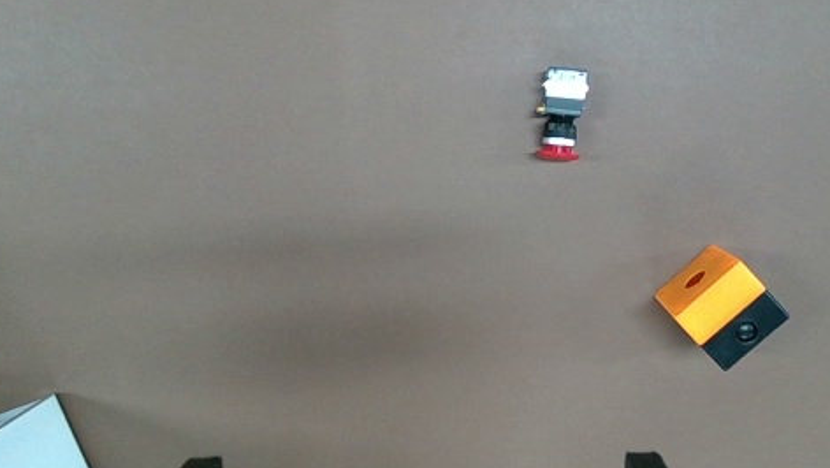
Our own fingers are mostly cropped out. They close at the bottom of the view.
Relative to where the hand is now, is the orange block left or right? I'd say right.
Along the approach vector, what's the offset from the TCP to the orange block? The orange block is 0.385 m ahead.
